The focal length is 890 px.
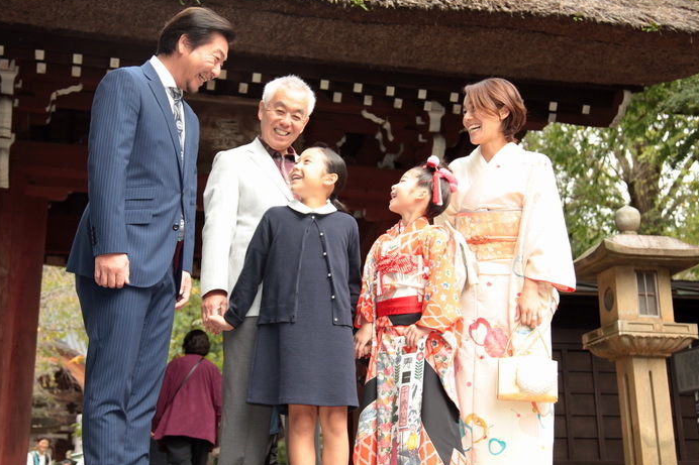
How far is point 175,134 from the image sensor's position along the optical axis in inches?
121

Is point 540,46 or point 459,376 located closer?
point 459,376

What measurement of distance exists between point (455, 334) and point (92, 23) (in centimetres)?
371

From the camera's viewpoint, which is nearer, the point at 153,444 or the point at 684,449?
the point at 153,444

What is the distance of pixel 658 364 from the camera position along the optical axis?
6467mm

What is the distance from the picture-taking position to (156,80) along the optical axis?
3.10 meters

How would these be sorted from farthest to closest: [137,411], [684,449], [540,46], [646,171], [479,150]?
[646,171] > [684,449] > [540,46] > [479,150] > [137,411]

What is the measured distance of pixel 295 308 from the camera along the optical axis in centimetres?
308

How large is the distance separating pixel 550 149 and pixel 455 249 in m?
11.8

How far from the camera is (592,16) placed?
588 centimetres

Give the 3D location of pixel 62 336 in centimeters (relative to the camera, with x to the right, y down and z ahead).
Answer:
(-728, 264, 2244)

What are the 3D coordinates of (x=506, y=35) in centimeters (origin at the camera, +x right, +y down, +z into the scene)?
(106, -133, 601)

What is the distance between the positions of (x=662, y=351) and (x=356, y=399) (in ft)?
13.1

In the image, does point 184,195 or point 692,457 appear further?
point 692,457

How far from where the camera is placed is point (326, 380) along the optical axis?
3026mm

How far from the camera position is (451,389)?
3.17 metres

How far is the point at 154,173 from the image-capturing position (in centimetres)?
295

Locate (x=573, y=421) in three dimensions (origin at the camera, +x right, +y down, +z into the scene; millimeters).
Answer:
(2150, 1816, 8604)

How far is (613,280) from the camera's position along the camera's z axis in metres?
6.60

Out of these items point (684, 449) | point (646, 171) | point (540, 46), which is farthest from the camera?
point (646, 171)

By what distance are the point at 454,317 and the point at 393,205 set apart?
537mm

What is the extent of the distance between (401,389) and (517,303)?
1.77 feet

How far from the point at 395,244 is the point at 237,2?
2893 mm
